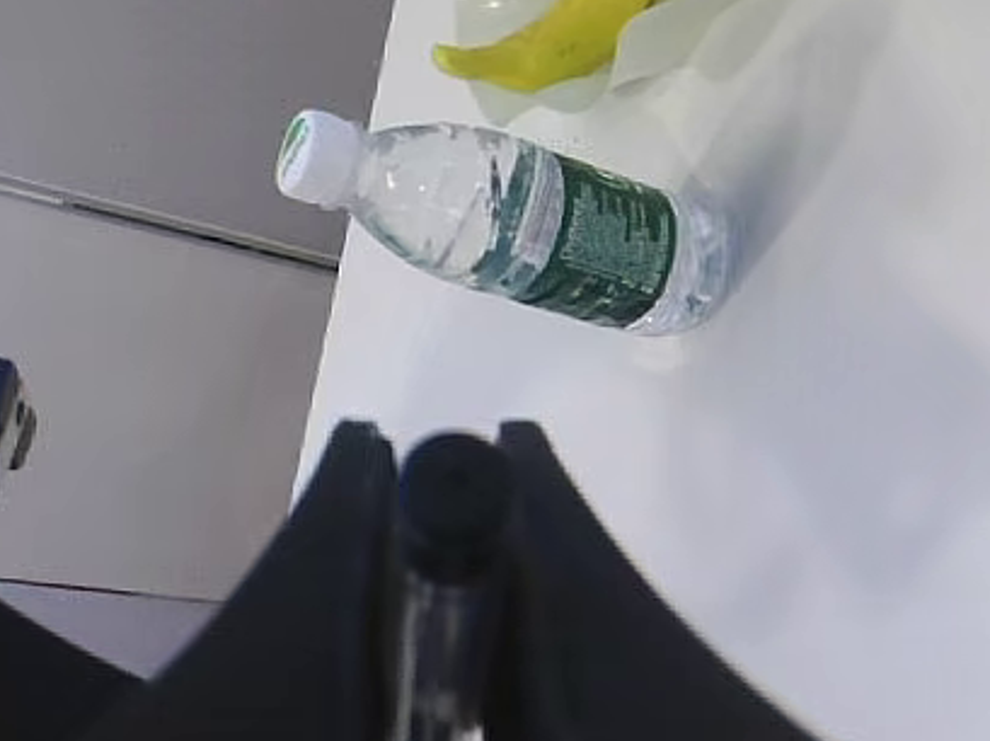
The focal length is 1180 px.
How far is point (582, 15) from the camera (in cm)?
54.2
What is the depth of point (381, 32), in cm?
142.7
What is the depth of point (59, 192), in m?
1.218
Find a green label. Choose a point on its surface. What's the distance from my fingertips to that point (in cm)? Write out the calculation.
Where the fingertips would meet: at (431, 457), depth ≈ 12.1 cm
Green label: at (601, 277), depth ≈ 44.3 cm
Forward = object depth − fingertip depth = 44.3 − 12.1 = 32.2 cm
Right of the fingertips ≈ 6.0 cm
Down from the fingertips ≈ 0.0 cm
Straight-line distance = √(forward² + right² + down²) = √(32.2² + 6.0² + 0.0²) = 32.8 cm
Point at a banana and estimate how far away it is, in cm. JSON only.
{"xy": [570, 42], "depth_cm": 54.0}
